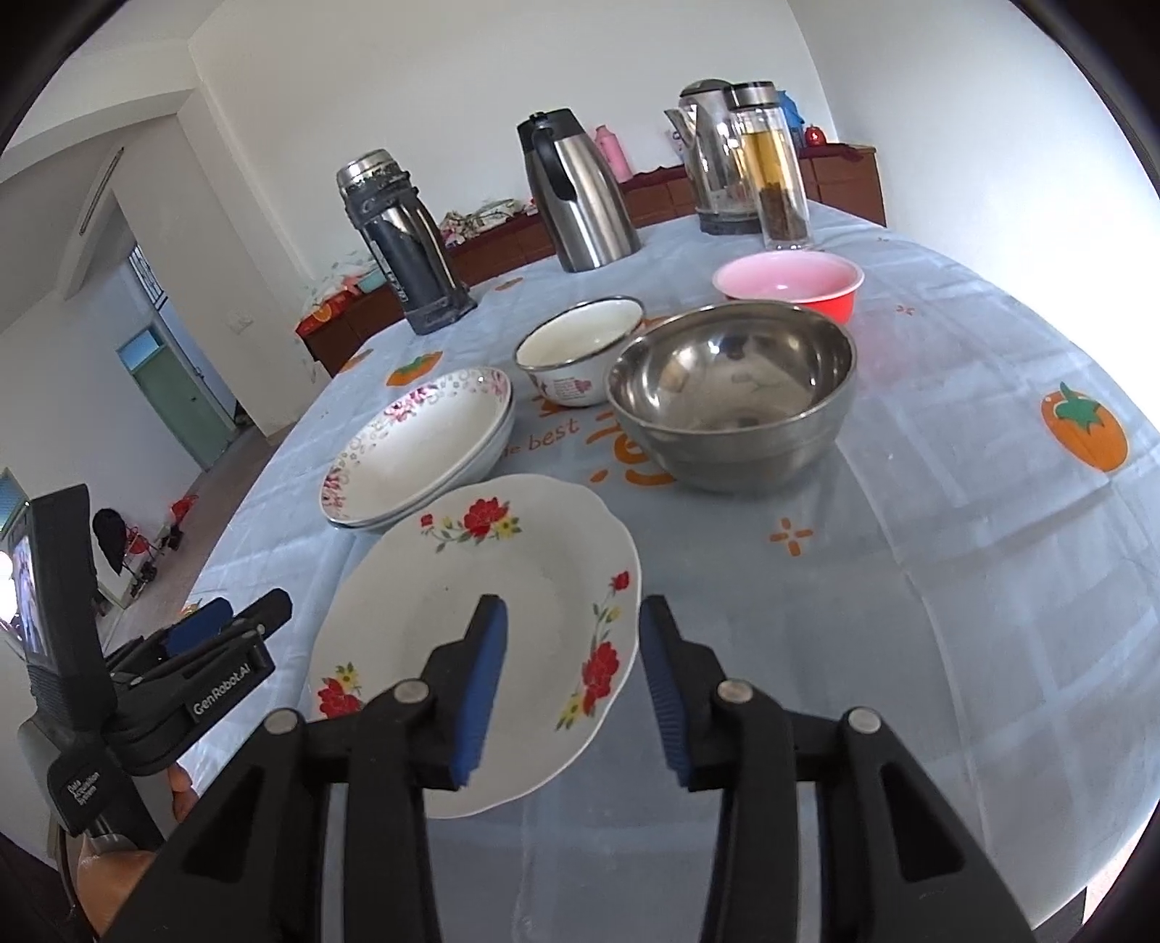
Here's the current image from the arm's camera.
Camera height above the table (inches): 6.6
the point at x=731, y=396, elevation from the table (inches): 1.1
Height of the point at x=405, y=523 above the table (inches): 1.2
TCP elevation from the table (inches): 2.3
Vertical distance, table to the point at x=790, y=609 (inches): 0.0
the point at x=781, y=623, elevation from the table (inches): 0.0
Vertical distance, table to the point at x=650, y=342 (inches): 2.1
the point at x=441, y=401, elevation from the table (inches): 0.9
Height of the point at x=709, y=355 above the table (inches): 1.6
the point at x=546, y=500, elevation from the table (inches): 1.0
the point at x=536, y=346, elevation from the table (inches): 1.5
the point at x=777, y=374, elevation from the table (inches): 1.4
